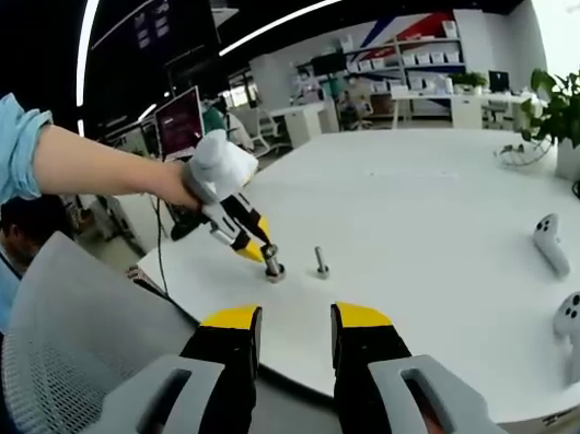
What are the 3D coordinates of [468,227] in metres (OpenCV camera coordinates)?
(0.343, 0.027, 0.349)

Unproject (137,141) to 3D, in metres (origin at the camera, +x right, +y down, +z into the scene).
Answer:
(-3.133, -1.506, 3.828)

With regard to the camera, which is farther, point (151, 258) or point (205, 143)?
point (151, 258)

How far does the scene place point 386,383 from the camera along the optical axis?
0.164 feet

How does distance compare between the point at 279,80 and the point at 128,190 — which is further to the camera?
the point at 279,80

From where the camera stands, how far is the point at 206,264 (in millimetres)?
494

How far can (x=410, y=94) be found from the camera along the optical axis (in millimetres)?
2530

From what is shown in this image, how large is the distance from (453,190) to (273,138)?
4.75 metres

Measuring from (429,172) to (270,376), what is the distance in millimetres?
636

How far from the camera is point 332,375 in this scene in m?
0.22

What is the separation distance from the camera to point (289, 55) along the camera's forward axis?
5483mm

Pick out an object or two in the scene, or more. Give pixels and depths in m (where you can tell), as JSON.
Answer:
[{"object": "washer", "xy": [271, 250], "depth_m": 0.377}, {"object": "grey mesh chair", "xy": [83, 347]}, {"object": "stud", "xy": [323, 267], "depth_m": 0.363}]

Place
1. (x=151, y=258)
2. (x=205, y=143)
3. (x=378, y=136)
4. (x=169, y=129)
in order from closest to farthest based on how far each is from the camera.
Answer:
(x=205, y=143) < (x=151, y=258) < (x=169, y=129) < (x=378, y=136)

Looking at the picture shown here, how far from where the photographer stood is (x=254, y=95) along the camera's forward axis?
19.621 ft

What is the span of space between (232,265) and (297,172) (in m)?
0.49

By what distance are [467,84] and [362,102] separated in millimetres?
3099

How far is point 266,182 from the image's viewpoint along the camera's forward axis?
0.85 m

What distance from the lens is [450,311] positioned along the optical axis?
238mm
